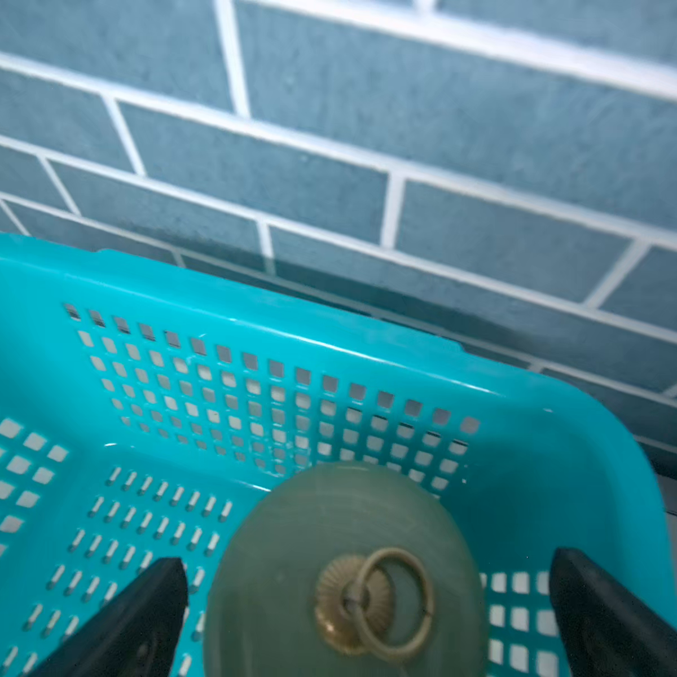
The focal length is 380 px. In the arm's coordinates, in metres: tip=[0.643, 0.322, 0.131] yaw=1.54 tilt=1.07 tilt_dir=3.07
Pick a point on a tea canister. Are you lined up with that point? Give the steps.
Tea canister: pixel (337, 522)
Going straight down, the gripper lands at: (353, 570)
Error right in the picture: about -0.004 m
Error up in the picture: about 0.013 m
Picture right, in the arm's axes = (cos(yaw), sin(yaw)) = (cos(1.54), sin(1.54)) = (0.031, 1.000)
Picture up, in the arm's axes = (-sin(yaw), cos(yaw)) = (-1.000, 0.031)
Move = error right * picture right + error up * picture up = -0.004 * (0.031, 1.000) + 0.013 * (-1.000, 0.031) = (-0.013, -0.004) m
Target = tip + move = (0.643, 0.322) + (-0.013, -0.004) = (0.630, 0.318) m
Distance to move = sqrt((-0.013)^2 + (-0.004)^2) = 0.014 m
Lined up (within 0.02 m)? 0.014 < 0.02, so yes
